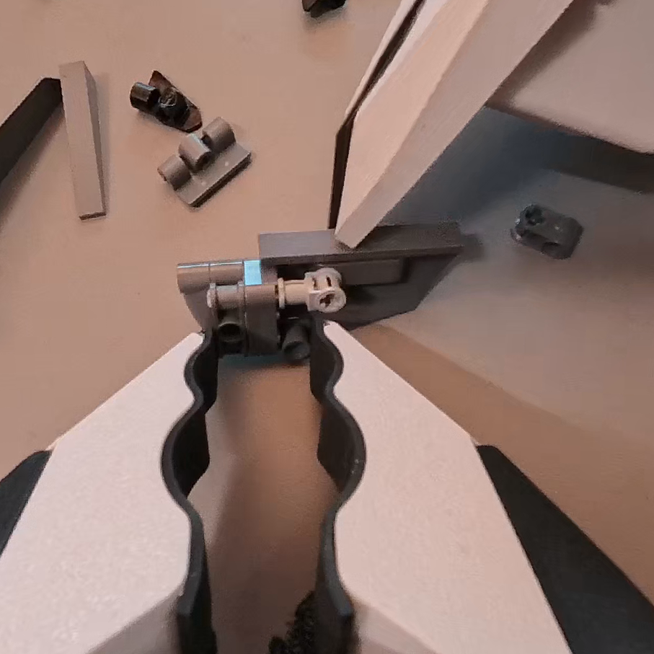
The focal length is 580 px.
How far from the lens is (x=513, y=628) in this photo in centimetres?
6.6

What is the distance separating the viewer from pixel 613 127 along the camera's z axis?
0.12 m

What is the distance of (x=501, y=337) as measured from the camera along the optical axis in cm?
15.6

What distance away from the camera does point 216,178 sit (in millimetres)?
171

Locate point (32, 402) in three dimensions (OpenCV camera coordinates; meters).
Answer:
(-0.083, 0.022, 0.152)

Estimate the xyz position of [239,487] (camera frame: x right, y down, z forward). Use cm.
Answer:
(-2.4, 4.2, 14.3)

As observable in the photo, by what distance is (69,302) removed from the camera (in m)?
0.16

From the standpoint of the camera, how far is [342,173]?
140 mm

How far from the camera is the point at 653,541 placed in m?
0.14

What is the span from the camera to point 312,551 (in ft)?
0.45

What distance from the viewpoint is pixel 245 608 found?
0.435ft

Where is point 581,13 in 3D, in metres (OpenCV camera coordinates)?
(0.043, -0.053, 0.114)

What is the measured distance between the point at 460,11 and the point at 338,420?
0.07 m
